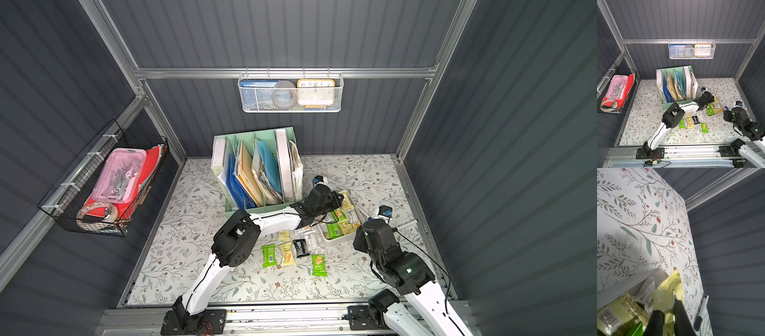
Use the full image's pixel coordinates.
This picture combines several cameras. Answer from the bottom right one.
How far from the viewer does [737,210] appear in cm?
42.0

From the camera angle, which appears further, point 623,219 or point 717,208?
point 717,208

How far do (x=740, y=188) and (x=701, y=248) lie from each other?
0.271 metres

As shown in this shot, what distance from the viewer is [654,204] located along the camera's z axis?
10.07 inches

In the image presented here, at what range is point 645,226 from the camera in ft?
0.677

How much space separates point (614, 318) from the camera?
0.315ft

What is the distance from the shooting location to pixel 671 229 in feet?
0.995

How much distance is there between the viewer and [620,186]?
17.2cm

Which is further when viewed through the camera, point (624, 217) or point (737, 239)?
point (737, 239)

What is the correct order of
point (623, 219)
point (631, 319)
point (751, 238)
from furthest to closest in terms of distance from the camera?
point (751, 238) > point (623, 219) > point (631, 319)

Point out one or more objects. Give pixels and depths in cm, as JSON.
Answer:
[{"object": "pale yellow packet", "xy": [668, 284], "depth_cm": 10.0}]

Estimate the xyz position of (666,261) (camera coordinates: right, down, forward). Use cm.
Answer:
(-4.0, 2.3, 24.2)

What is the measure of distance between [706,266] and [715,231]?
159 mm

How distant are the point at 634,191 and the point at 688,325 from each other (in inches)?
9.77

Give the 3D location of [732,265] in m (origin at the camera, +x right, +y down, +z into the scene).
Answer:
(0.205, 0.051, 0.423)

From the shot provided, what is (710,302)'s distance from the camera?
460 millimetres

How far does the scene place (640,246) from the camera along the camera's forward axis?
18.3 cm

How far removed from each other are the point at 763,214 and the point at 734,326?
41.2cm
